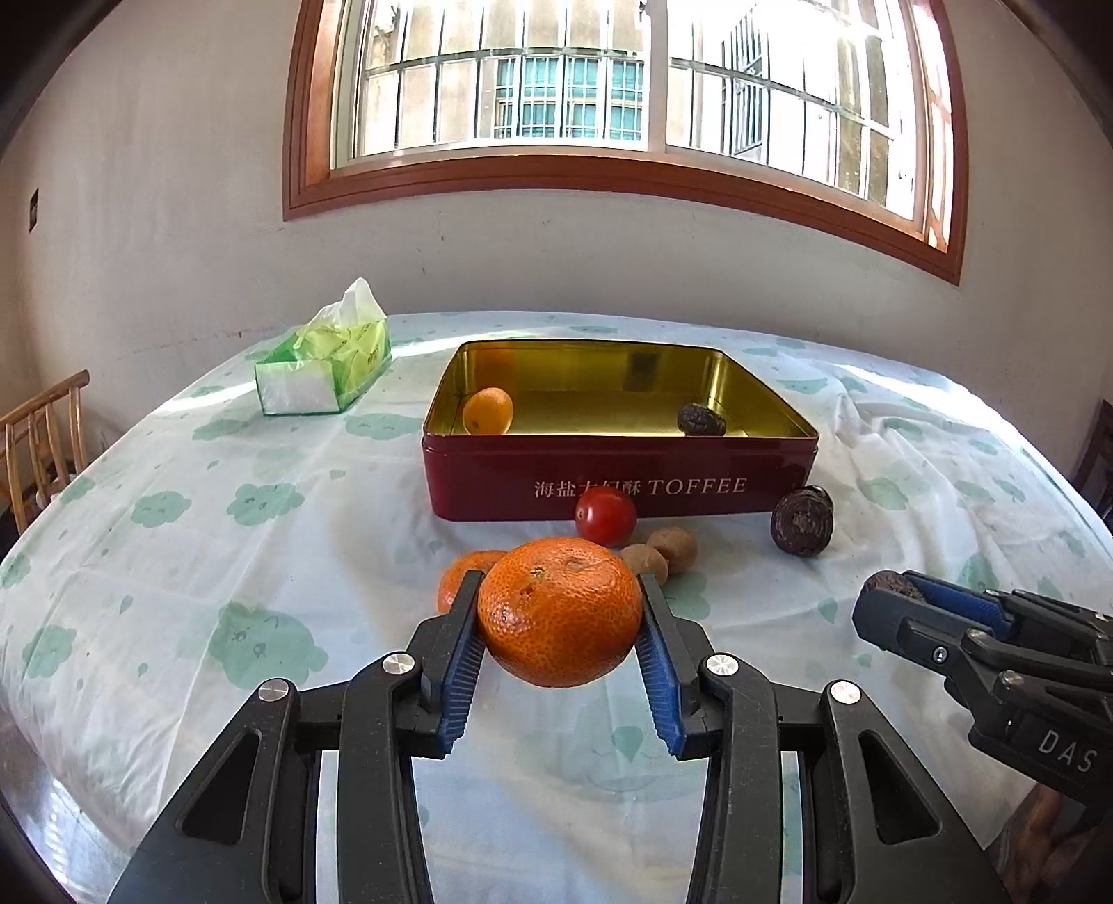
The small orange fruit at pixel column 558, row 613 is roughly 3.9 cm across.
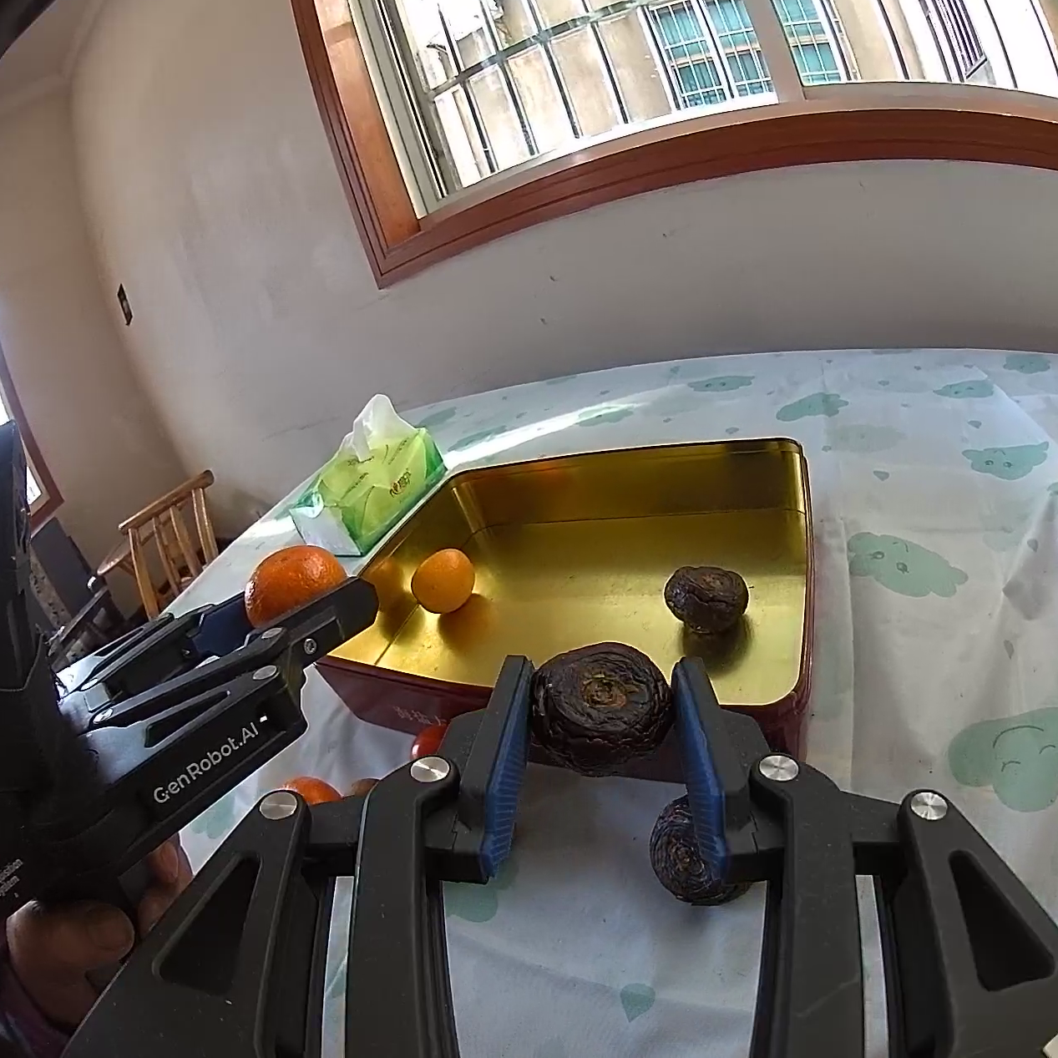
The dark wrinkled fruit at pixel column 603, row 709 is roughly 3.1 cm across.
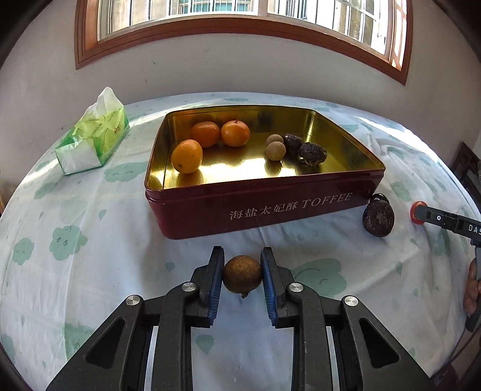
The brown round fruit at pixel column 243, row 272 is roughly 2.5 cm across.
